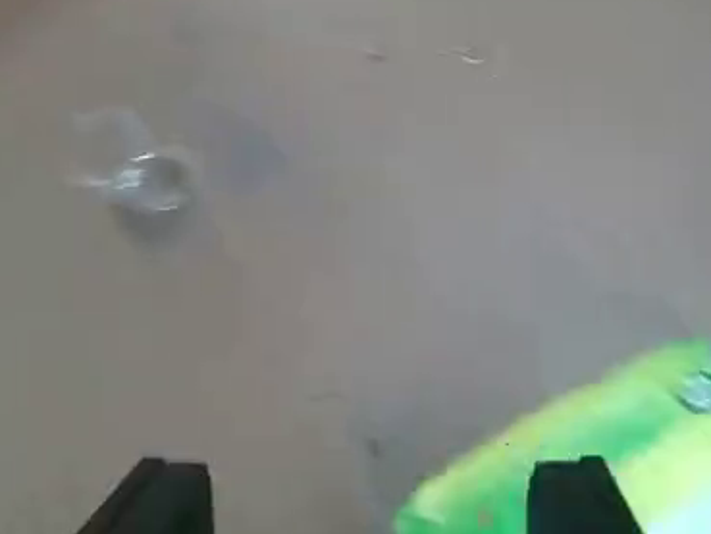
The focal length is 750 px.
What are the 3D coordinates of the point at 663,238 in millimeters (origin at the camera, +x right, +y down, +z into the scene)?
(129, -12, 302)

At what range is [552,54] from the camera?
339 millimetres

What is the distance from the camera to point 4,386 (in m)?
0.38

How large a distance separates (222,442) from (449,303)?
11.8cm

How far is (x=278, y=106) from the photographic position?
37.6cm

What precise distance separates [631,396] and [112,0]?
0.35 metres

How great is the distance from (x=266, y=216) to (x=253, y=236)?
0.01 metres

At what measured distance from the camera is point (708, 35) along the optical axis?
1.044ft

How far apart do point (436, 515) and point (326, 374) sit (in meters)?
0.10

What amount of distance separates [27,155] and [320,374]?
21.1cm

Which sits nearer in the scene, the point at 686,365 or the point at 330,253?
the point at 686,365

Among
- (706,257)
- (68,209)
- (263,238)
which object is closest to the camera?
(706,257)

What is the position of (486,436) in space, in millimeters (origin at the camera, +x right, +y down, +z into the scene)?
(54, 69, 304)

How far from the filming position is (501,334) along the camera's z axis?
313 millimetres

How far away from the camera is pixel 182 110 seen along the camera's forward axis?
0.39 m

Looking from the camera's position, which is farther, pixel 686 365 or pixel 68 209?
pixel 68 209

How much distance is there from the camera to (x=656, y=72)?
12.65 inches

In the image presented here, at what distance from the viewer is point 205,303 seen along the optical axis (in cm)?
35.9

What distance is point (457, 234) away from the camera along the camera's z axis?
331 millimetres

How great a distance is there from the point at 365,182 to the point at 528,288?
0.09 meters

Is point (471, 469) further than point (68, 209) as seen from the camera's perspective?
No

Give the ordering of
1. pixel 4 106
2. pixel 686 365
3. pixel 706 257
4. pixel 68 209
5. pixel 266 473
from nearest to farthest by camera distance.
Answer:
pixel 686 365
pixel 706 257
pixel 266 473
pixel 68 209
pixel 4 106

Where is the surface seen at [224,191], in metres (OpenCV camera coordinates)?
(-0.064, -0.037, 0.373)
